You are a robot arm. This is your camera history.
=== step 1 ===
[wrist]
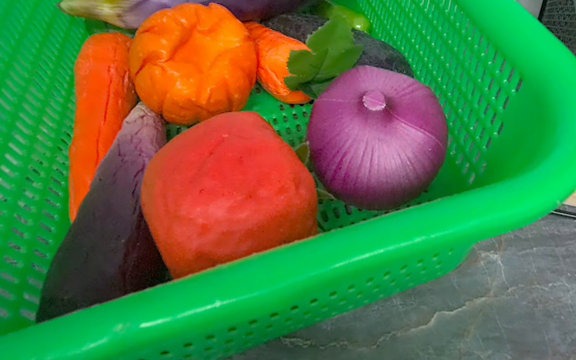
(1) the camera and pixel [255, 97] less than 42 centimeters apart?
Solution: yes
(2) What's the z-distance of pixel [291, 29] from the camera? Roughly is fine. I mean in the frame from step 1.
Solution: 28 centimeters
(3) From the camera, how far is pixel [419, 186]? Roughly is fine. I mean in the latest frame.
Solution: 19 centimeters
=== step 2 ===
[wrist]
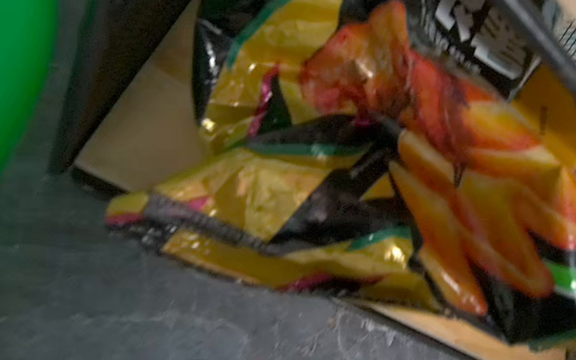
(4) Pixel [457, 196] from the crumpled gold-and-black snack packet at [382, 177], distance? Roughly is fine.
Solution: 2 centimeters
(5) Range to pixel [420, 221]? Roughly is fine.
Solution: 9 centimeters
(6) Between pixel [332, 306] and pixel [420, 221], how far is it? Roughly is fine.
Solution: 12 centimeters
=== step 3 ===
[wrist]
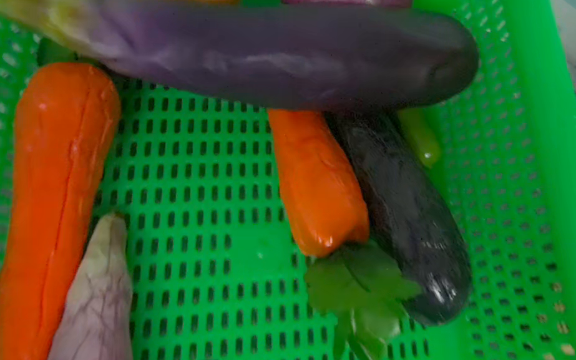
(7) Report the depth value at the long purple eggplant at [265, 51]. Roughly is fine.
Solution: 19 centimeters
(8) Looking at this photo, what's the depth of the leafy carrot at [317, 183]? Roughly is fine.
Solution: 20 centimeters
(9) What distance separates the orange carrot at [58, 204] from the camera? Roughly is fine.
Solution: 21 centimeters
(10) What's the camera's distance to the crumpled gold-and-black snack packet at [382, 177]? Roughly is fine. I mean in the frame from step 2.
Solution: 10 centimeters
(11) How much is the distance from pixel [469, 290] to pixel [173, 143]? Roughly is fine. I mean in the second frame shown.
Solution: 12 centimeters
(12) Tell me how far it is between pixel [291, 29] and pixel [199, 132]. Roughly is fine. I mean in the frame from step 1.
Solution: 12 centimeters
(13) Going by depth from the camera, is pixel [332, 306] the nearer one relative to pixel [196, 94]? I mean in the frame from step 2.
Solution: no
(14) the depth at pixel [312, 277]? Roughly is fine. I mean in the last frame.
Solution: 20 centimeters
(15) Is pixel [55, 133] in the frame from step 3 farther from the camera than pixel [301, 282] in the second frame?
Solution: yes
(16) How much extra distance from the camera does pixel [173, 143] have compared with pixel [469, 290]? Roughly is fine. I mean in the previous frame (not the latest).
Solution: 8 centimeters
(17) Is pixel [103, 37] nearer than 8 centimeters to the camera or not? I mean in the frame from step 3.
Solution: no
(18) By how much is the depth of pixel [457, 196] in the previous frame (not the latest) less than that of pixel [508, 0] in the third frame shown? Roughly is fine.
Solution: 8 centimeters
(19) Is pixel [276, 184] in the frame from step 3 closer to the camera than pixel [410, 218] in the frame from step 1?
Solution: no
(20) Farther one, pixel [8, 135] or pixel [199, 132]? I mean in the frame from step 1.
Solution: pixel [8, 135]
